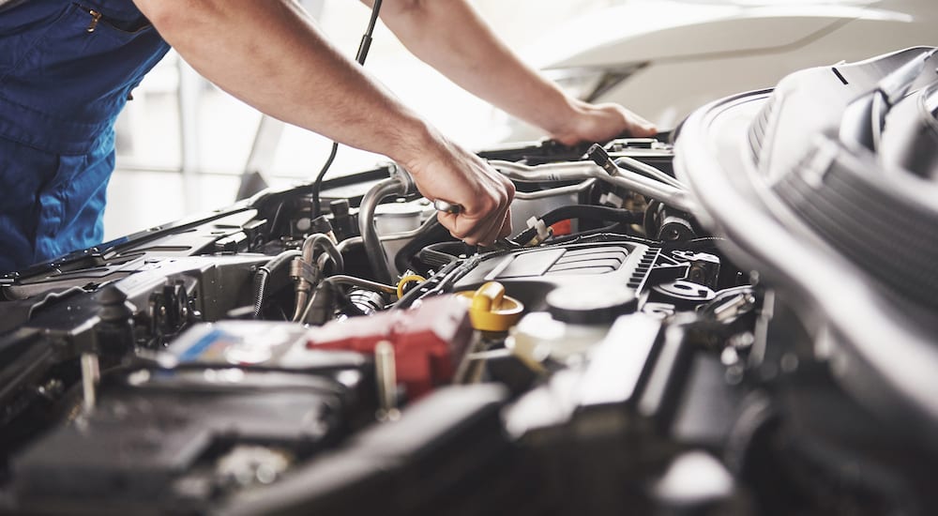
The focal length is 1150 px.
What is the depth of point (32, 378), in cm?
107.8
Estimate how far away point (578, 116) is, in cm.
208.7
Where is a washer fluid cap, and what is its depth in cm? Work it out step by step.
Position in the image: (591, 304)
Edges: (548, 306), (638, 301)
Span in pixels = √((638 − 548)² + (306 − 301)²) = 90 px
Physical span ≈ 8.7 cm
Depth = focal length × physical span / span in pixels = 1150 × 8.7 / 90 = 111.2 cm
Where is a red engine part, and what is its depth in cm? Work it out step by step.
Position in the image: (410, 341)
Edges: (309, 337), (468, 342)
Span in pixels = √((468 − 309)² + (342 − 337)²) = 159 px
Physical span ≈ 14.0 cm
Depth = focal length × physical span / span in pixels = 1150 × 14.0 / 159 = 101.3 cm
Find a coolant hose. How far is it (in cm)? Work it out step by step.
Position in the image: (582, 215)
Edges: (514, 237), (642, 213)
Span in pixels = √((642 − 514)² + (237 − 213)²) = 130 px
Physical span ≈ 18.9 cm
Depth = focal length × physical span / span in pixels = 1150 × 18.9 / 130 = 167.2 cm
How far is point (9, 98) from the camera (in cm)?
167.3
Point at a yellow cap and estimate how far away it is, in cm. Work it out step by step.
Position in the image: (491, 308)
Edges: (457, 294), (520, 318)
Span in pixels = √((520 − 457)² + (318 − 294)²) = 67 px
Physical span ≈ 6.8 cm
Depth = focal length × physical span / span in pixels = 1150 × 6.8 / 67 = 116.7 cm
